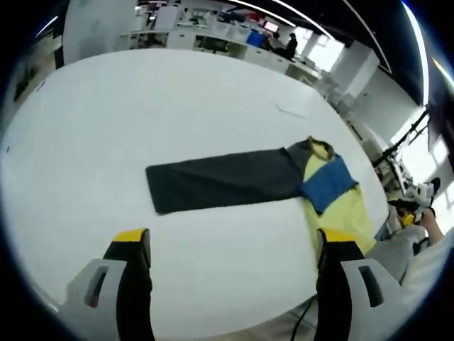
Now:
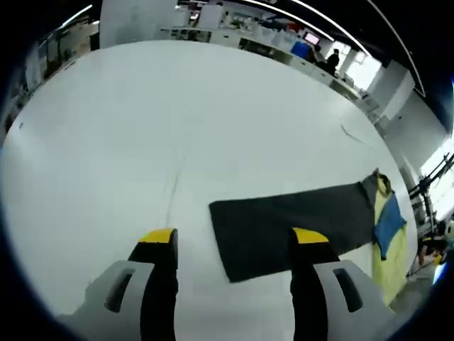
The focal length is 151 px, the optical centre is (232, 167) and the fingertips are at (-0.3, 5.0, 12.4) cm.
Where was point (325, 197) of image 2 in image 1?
[244, 159]
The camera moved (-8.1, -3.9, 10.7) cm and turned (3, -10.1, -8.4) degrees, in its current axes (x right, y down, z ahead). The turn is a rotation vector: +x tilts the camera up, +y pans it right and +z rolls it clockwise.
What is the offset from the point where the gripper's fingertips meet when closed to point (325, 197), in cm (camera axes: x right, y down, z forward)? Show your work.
Same point in image 1: (244, 159)
Lens distortion: too large to triangulate
Depth ≈ 20.2 cm
Right of the camera ≈ 14.6 cm
Down from the camera ≈ 4.7 cm
From the fingertips = (right, down, depth) - fingertips = (14.6, 4.7, 20.2) - (-0.3, 5.0, 12.4) = (14.9, -0.3, 7.8) cm
Would the fingertips close on that exact spot? no
